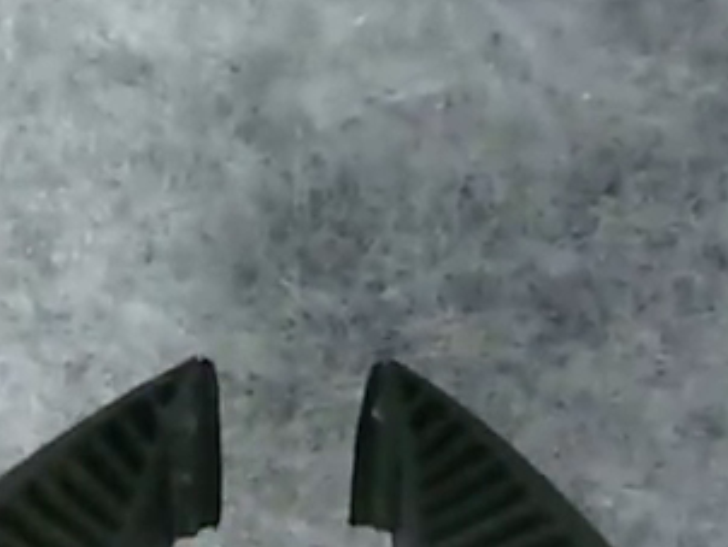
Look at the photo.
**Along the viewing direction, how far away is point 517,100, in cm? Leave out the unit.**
13.9

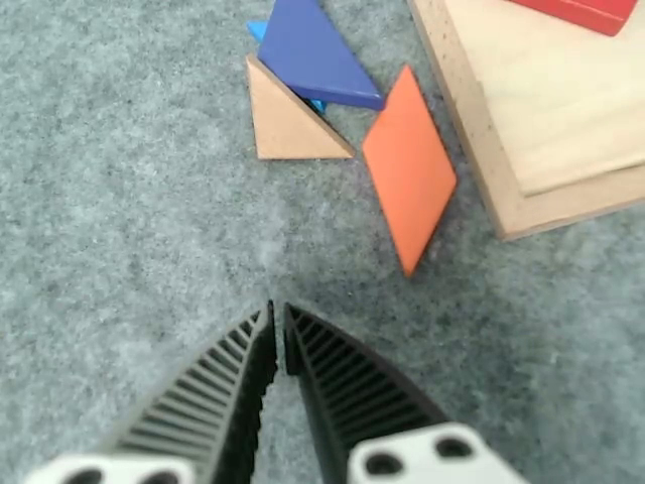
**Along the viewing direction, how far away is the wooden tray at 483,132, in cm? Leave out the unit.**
14.0

